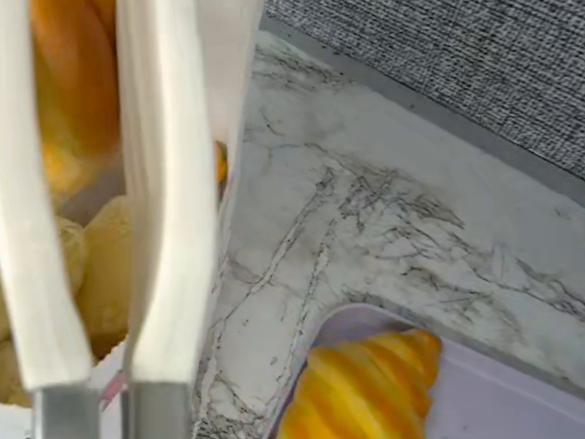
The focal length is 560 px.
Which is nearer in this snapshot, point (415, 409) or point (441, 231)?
point (415, 409)

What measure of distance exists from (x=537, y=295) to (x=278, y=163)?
207mm

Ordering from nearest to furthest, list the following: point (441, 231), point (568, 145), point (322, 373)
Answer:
point (322, 373), point (441, 231), point (568, 145)

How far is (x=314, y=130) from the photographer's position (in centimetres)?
52.0

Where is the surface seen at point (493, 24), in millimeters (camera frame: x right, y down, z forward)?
(137, -133, 498)

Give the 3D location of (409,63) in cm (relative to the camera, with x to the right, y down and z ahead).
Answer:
(9.0, -12.5, 55.8)

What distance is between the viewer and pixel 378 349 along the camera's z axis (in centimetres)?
38.8

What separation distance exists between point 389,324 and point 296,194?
12.5 cm

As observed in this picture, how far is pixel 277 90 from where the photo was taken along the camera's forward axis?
540 millimetres

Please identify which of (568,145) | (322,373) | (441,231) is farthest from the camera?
(568,145)

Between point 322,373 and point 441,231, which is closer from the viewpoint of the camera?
point 322,373

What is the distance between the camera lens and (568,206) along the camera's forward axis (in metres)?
0.496

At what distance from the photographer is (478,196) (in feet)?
1.630

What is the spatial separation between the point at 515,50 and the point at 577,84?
4.7 cm

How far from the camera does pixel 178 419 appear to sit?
2.52 inches

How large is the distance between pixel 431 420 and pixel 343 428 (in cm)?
7.7

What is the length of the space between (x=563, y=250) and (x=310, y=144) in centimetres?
19.5

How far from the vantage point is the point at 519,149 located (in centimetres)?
53.4

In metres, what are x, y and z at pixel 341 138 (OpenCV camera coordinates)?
(0.033, -0.063, 0.518)

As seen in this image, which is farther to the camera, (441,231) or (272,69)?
(272,69)

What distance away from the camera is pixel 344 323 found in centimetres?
42.5

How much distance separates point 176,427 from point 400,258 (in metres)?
0.413

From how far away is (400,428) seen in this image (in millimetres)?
362
